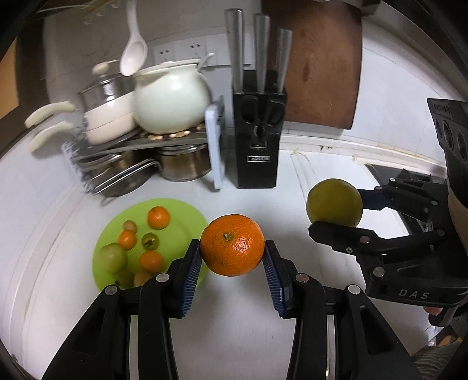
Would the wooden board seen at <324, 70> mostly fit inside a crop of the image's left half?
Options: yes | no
no
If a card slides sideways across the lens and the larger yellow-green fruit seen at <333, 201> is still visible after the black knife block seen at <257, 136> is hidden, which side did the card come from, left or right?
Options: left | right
left
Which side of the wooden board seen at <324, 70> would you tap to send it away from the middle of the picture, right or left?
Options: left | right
left
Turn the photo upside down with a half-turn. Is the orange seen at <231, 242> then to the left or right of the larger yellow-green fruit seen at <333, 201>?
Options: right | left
right
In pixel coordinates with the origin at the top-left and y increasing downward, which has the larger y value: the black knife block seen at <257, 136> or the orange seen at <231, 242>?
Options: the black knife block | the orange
the orange
